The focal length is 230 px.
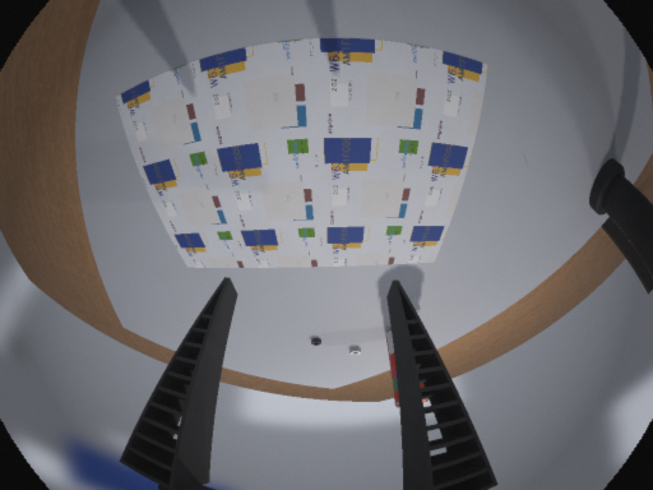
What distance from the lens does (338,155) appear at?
0.162 meters

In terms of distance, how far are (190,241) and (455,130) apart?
27.3 centimetres

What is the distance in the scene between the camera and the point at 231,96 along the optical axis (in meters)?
0.127

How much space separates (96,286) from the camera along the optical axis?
146.0 cm

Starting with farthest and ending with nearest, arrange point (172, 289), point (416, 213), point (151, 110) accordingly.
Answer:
1. point (172, 289)
2. point (416, 213)
3. point (151, 110)

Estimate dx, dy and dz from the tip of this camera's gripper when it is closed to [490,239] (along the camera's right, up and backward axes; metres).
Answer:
(0.201, 0.032, -0.093)

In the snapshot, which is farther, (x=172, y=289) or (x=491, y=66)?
(x=172, y=289)

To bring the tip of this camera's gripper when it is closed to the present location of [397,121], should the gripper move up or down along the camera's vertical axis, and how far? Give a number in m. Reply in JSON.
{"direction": "up", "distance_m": 0.113}

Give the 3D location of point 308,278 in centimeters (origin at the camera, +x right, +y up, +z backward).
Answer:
(-2.1, -3.9, -26.2)

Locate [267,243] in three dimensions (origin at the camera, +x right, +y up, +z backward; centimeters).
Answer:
(-5.9, 0.2, -22.2)

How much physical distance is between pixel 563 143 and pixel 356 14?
23.3cm

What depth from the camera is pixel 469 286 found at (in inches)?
11.20

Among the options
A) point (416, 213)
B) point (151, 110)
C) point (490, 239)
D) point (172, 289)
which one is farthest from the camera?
point (172, 289)

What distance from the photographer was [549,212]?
0.190m

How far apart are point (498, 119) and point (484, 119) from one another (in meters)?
0.015

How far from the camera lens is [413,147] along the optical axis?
0.156 metres

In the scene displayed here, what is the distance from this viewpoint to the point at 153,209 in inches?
7.43

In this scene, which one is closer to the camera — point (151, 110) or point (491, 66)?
point (491, 66)

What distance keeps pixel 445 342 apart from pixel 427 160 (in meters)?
0.435

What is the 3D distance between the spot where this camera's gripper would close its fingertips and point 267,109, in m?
0.123

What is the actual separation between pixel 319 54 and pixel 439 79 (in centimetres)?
8.4

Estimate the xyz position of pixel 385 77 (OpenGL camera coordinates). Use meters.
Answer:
(0.039, 0.111, -0.121)

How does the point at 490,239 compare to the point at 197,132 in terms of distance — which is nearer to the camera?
the point at 197,132

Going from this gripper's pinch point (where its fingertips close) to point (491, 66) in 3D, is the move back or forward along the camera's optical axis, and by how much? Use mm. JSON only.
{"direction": "back", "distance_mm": 26}

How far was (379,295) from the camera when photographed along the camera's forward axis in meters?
0.288

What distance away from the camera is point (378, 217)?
0.202 meters

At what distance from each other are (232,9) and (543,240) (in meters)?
0.422
